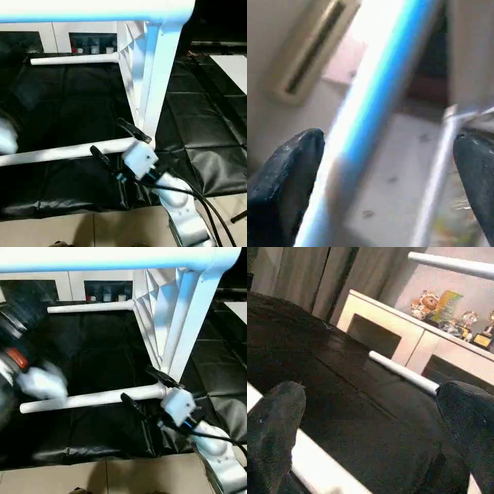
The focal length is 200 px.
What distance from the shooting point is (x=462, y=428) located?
0.275 ft

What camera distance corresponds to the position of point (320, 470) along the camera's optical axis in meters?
0.178

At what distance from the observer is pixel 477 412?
7.6 centimetres

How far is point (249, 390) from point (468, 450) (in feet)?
0.774

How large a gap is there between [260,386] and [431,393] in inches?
16.81

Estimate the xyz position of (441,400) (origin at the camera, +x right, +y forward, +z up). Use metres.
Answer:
(0.034, 0.098, -0.015)

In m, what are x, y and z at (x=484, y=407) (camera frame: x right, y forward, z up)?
(0.042, 0.076, -0.014)

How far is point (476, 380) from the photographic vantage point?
0.569 meters

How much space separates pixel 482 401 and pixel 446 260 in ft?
0.636

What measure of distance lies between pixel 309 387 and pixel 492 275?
0.930 ft

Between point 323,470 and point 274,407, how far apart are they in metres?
0.133

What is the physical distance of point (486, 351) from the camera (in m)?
0.553

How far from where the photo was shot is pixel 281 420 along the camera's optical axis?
71mm

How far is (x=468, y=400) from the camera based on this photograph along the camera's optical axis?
8.2 centimetres

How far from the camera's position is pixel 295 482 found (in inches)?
6.91

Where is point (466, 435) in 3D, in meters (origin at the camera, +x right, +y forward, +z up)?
(0.038, 0.081, -0.026)

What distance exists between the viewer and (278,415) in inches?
2.77
